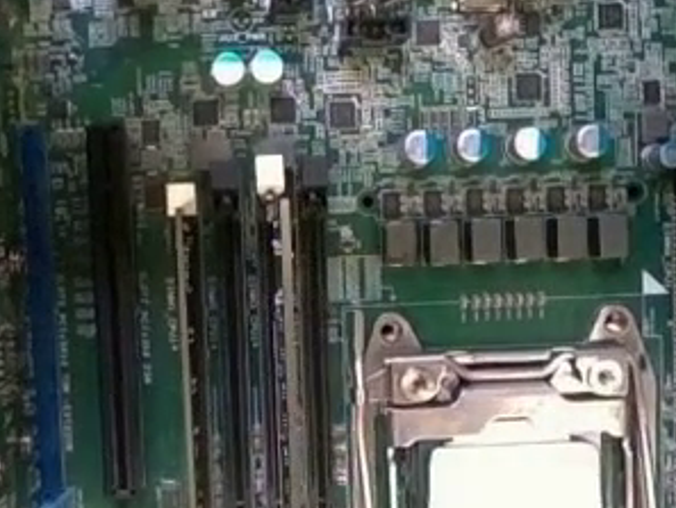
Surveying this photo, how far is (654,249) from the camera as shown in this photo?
0.766 ft

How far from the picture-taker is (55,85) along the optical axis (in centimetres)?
21.6

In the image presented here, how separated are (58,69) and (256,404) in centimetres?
9.6

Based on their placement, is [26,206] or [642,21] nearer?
[26,206]

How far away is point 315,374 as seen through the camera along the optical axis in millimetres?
221

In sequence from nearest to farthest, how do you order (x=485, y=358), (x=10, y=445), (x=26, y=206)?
(x=10, y=445) < (x=26, y=206) < (x=485, y=358)

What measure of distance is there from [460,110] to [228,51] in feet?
0.193

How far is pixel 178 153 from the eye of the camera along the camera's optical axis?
219 millimetres

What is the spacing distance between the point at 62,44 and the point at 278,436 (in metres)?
0.110

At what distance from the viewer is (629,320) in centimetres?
23.1

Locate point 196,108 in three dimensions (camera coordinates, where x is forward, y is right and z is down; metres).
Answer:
(0.219, -0.035, -0.036)

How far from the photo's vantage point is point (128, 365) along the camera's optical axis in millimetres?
217

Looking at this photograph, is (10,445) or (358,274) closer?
(10,445)

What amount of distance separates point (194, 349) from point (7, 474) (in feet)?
0.179

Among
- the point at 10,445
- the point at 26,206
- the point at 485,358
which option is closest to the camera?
the point at 10,445

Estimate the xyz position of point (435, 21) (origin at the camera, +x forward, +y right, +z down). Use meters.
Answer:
(0.226, 0.023, -0.056)

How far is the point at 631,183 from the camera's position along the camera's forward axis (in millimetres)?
232

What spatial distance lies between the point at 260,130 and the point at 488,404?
8.7 centimetres

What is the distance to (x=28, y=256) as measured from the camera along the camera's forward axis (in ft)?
0.673

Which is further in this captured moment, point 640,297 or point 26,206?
point 640,297

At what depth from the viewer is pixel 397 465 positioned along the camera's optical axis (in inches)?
8.74

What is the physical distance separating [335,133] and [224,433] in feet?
0.259

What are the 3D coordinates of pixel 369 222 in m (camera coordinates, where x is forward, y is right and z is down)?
(0.225, 0.007, -0.008)
